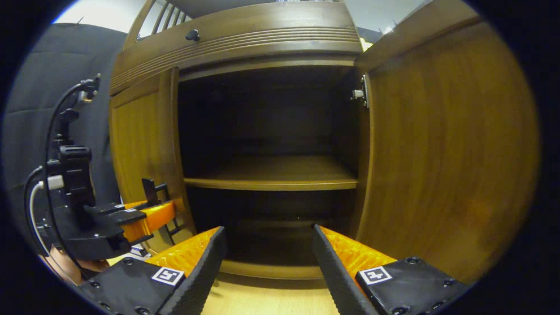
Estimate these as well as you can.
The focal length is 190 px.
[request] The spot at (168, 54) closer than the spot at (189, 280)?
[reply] No
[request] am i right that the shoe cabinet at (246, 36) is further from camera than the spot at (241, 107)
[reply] No
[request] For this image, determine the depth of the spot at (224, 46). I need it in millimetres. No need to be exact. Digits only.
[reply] 236
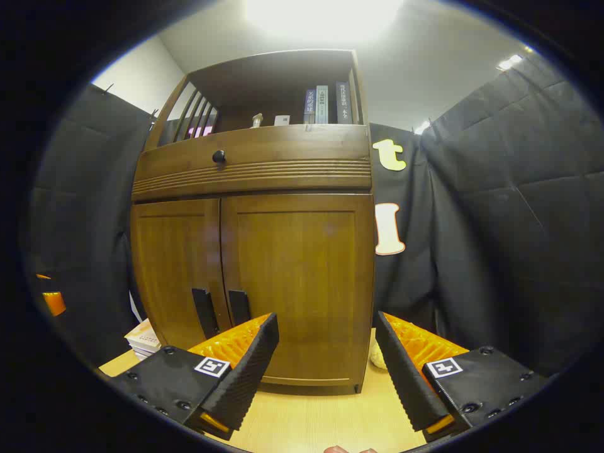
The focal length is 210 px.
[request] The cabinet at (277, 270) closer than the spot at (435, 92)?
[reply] Yes
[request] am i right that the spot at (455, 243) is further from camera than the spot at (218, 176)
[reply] Yes
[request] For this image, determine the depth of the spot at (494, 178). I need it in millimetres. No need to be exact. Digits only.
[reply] 493
